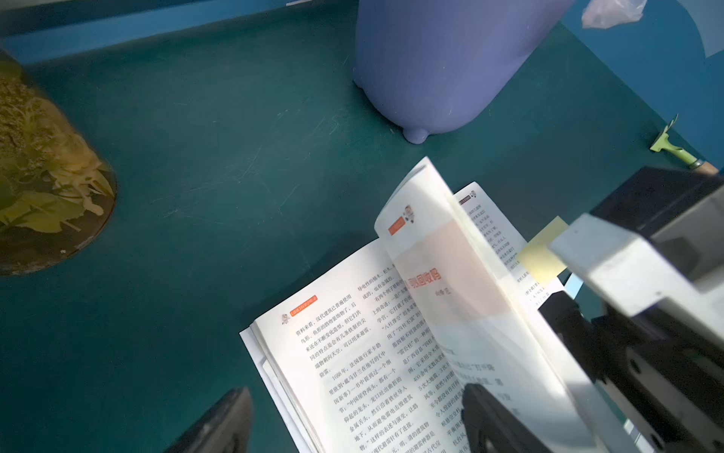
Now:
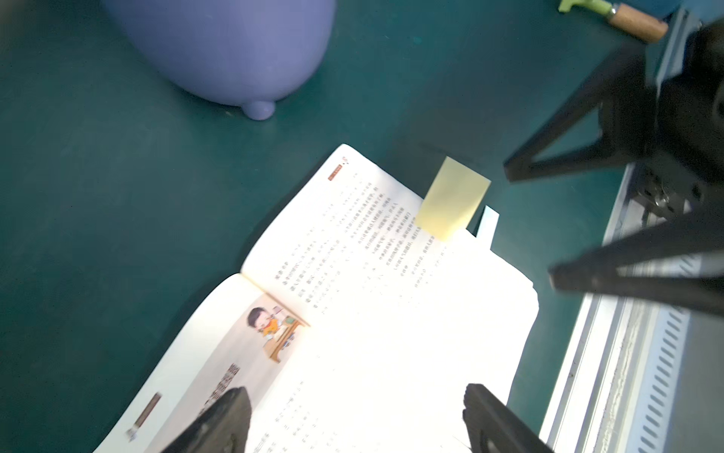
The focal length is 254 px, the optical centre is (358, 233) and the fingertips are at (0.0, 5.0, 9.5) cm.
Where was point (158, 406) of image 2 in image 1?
[312, 306]
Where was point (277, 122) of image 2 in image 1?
[423, 149]
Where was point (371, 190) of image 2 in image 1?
[488, 222]
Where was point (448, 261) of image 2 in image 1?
[536, 294]
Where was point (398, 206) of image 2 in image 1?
[505, 240]
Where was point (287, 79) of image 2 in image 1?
[449, 123]
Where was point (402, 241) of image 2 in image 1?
[503, 266]
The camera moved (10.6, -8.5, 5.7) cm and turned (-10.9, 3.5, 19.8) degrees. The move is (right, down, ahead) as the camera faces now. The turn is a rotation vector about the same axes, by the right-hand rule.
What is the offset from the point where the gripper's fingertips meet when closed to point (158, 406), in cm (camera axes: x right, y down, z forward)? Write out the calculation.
In image 1: (312, 306)
Lens distortion: small
Without the rotation = (312, 306) rotated by (10.9, -3.5, -19.8) degrees = (317, 271)
Shift in x = 317 − 158 = 159 px
Pixels from centre = 317 − 358 = -41 px
Depth = (focal length × move right − pixels from centre × move ahead) / shift = (254 × 10.6 − (-41) × 5.7) / 159 = (2692.4 − (-233.7)) / 159 = 2926.1 / 159 = 18.4 cm
Right of the camera ≈ -14.6 cm
Down from the camera ≈ 11.8 cm
Offset = (right, down, depth) − fingertips = (-14.6, 11.8, 18.4) − (0.0, 5.0, 9.5) = (-14.6, 6.8, 8.9) cm
Is that point where the fingertips would close? no
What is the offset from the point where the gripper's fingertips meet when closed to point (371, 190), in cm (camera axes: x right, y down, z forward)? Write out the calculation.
In image 1: (488, 222)
Lens distortion: small
Without the rotation = (488, 222) rotated by (10.9, -3.5, -19.8) degrees = (454, 133)
Shift in x = 454 − 371 = 83 px
Pixels from centre = 454 − 358 = 96 px
Depth = (focal length × move right − pixels from centre × move ahead) / shift = (254 × 10.6 − 96 × 5.7) / 83 = (2692.4 − 547.2) / 83 = 2145.2 / 83 = 25.8 cm
Right of the camera ≈ 1.4 cm
Down from the camera ≈ -4.1 cm
Offset = (right, down, depth) − fingertips = (1.4, -4.1, 25.8) − (0.0, 5.0, 9.5) = (1.4, -9.1, 16.3) cm
Is that point where the fingertips would close? no
